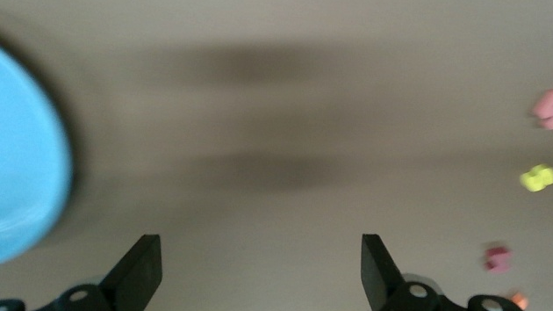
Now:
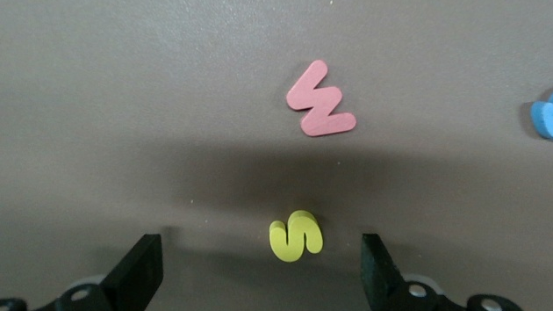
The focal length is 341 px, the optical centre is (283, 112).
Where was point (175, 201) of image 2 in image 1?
[476, 174]
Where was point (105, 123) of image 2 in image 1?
[442, 144]
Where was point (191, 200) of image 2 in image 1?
[484, 171]
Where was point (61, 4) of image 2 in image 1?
[418, 89]
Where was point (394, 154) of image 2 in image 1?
out of view
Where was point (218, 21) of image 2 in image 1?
[500, 79]
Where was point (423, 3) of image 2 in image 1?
out of view
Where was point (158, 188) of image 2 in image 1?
[468, 169]
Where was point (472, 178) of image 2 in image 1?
out of view
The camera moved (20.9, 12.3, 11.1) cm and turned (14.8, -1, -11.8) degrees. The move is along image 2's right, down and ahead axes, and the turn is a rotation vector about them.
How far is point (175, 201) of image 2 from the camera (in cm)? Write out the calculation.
Same point in image 1: (476, 174)
Lens distortion: small
With the camera's turn undone = (476, 174) rotated by (-14.8, 1, 11.8) degrees = (476, 318)
Disparity in x = 476 − 175 = 301 px
Pixels from centre = 476 − 283 = 193 px
Depth = (focal length × move right − pixels from centre × move ahead) / disparity = (341 × 20.9 − 193 × 11.1) / 301 = (7126.9 − 2142.3) / 301 = 4984.6 / 301 = 16.6 cm
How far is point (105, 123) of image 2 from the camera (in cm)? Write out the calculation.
Same point in image 1: (442, 144)
Lens distortion: small
With the camera's turn undone = (442, 144) rotated by (-14.8, 1, 11.8) degrees = (441, 274)
Disparity in x = 441 − 105 = 336 px
Pixels from centre = 441 − 283 = 158 px
Depth = (focal length × move right − pixels from centre × move ahead) / disparity = (341 × 20.9 − 158 × 11.1) / 336 = (7126.9 − 1753.8) / 336 = 5373.1 / 336 = 16.0 cm
